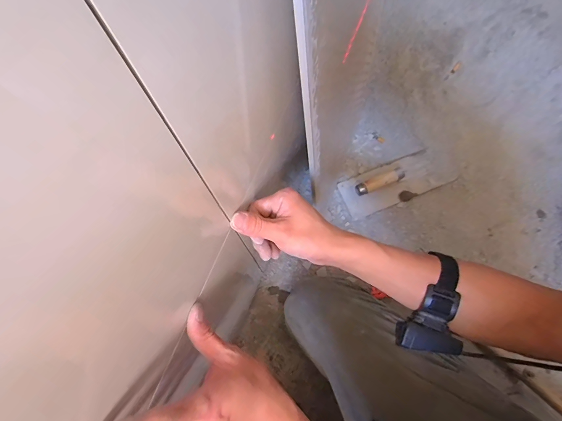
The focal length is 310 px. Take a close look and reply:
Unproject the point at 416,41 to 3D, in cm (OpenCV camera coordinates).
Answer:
(36.8, -45.8, 84.1)

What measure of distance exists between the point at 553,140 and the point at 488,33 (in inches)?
12.70

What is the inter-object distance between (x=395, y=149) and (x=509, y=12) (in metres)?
0.441

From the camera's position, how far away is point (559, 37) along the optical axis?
29.30 inches

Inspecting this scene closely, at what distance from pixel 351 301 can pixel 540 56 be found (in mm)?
767

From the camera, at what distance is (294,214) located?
0.347 m

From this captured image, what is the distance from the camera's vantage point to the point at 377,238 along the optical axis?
771 mm

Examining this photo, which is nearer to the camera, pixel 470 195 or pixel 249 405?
pixel 249 405

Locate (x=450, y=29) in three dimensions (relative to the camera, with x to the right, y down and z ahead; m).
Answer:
(0.462, -0.496, 0.847)

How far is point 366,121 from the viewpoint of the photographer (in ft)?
2.806

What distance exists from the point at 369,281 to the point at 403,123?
58.8 cm

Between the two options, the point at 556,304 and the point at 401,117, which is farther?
the point at 401,117

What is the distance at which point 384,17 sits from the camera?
83.7 cm

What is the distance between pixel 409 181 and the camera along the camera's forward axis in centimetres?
78.1

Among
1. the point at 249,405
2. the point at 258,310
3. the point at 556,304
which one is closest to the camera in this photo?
the point at 249,405

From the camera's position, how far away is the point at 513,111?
77.8 centimetres

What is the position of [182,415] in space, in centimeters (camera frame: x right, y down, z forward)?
(-7.5, 15.8, 23.8)

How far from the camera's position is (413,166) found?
79.0 cm

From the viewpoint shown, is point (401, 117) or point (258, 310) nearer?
point (258, 310)

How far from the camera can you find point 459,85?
81.3 centimetres

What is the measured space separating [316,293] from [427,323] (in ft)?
0.793

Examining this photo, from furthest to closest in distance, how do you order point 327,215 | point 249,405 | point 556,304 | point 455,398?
point 327,215, point 455,398, point 556,304, point 249,405

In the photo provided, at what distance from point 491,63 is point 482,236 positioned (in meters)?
0.444
